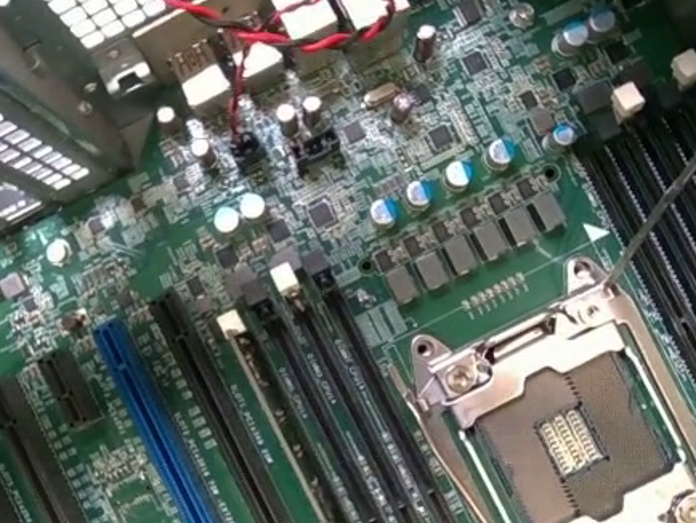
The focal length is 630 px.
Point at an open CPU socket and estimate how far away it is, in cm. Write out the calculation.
Location: (571, 459)
Edges: (462, 496), (679, 388)
Span in the image = √((679 - 462)² + (496 - 388)²) = 242 px
Physical span ≈ 7.8 cm
Distance = focal length · physical span / span in the image = 630 · 7.8 / 242 = 20.3 cm
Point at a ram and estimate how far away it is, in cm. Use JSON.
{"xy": [281, 427], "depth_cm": 20.4}
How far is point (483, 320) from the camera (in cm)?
20.4
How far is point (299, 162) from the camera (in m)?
0.199
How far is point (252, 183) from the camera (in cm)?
20.8
